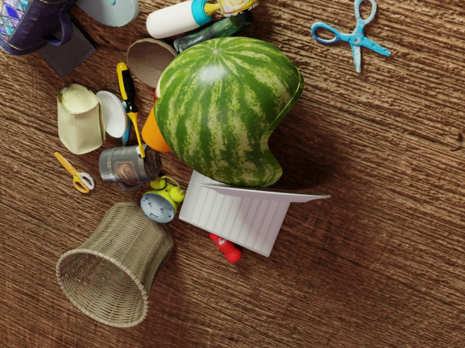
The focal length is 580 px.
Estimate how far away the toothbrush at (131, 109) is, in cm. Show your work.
Opposite edges: (121, 62), (141, 157)
Real size parallel to the image plane ≈ 19.5 cm
Size in pixels = √((141 − 121)² + (157 − 62)²) = 97 px
Distance = focal length × real size / size in pixels = 580 × 19.5 / 97 = 116.6 cm
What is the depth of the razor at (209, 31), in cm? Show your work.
Opposite edges: (173, 46), (252, 18)
Real size parallel to the image plane ≈ 14.6 cm
Size in pixels = √((252 − 173)² + (46 − 18)²) = 84 px
Distance = focal length × real size / size in pixels = 580 × 14.6 / 84 = 100.8 cm
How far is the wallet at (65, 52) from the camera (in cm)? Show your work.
Opposite edges: (49, 65), (86, 33)
Real size parallel to the image plane ≈ 9.9 cm
Size in pixels = √((86 − 49)² + (65 − 33)²) = 49 px
Distance = focal length × real size / size in pixels = 580 × 9.9 / 49 = 117.2 cm
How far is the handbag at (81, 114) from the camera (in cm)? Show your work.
Opposite edges: (73, 83), (84, 153)
Real size parallel to the image plane ≈ 15.1 cm
Size in pixels = √((84 − 73)² + (153 − 83)²) = 71 px
Distance = focal length × real size / size in pixels = 580 × 15.1 / 71 = 123.4 cm
